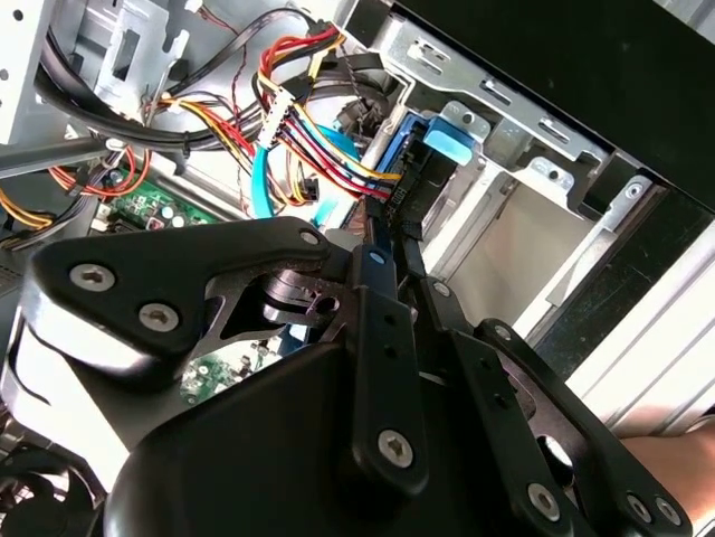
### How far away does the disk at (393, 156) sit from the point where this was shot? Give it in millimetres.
163

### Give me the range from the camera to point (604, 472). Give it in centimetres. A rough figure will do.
9

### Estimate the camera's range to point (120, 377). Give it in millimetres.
68

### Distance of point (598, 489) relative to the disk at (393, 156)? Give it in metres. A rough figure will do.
0.12

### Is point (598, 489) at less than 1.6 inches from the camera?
no

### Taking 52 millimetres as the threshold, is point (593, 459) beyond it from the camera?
yes

